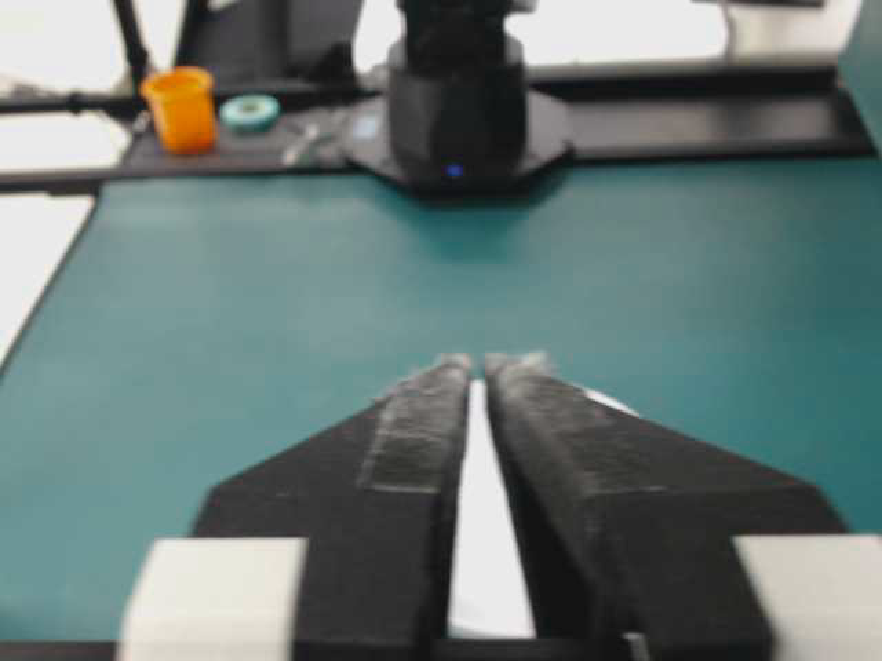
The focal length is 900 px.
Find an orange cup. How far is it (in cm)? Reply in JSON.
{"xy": [179, 95], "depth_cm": 80.6}
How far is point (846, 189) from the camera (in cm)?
73.2
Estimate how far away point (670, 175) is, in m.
0.76
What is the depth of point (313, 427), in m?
0.54
